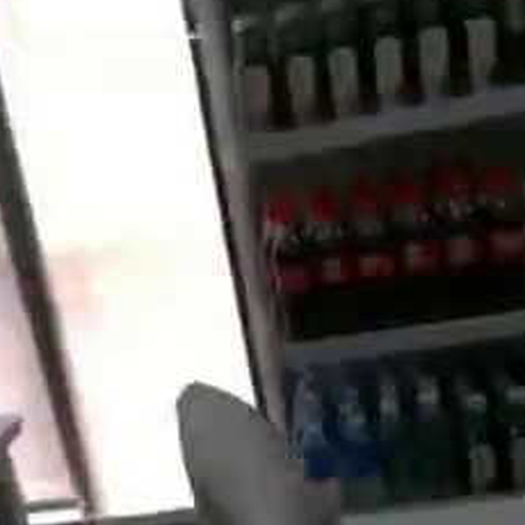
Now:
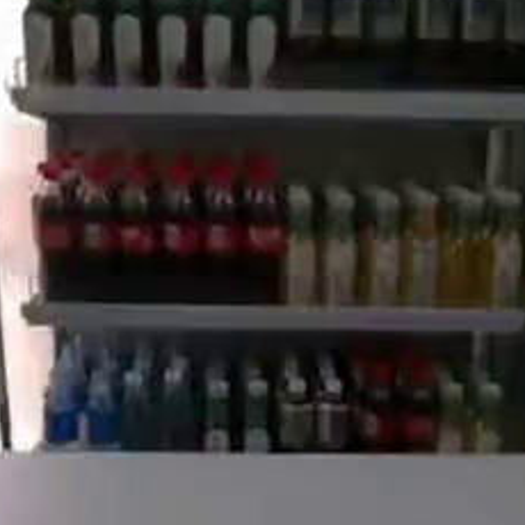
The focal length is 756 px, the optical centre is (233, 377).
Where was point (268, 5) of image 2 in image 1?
[482, 5]
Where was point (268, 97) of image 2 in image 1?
[492, 97]
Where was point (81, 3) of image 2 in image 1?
[290, 47]
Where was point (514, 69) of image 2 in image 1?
out of view
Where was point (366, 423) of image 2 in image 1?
out of view
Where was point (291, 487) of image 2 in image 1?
out of view
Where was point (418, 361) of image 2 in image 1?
out of view
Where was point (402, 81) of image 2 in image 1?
out of view
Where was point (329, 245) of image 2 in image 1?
out of view
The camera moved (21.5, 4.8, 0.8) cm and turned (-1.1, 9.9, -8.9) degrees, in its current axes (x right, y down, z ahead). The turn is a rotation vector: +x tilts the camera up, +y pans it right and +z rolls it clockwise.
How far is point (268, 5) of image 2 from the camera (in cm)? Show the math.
In image 1: (482, 5)
Lens distortion: small
Corrected for the turn = (482, 5) rotated by (1.1, -9.9, 8.9) degrees = (398, 36)
Parallax in x = 398 − 268 = 130 px
Pixels from centre = 398 − 233 = 165 px
Depth = (focal length × move right − pixels from centre × move ahead) ÷ parallax = (756 × 21.5 − 165 × 0.8) ÷ 130 = (16254 − 132) ÷ 130 = 16122 ÷ 130 = 124.0 cm
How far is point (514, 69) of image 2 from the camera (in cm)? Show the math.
In image 1: out of view, so can't triangulate
Estimated depth ≈ 128.1 cm
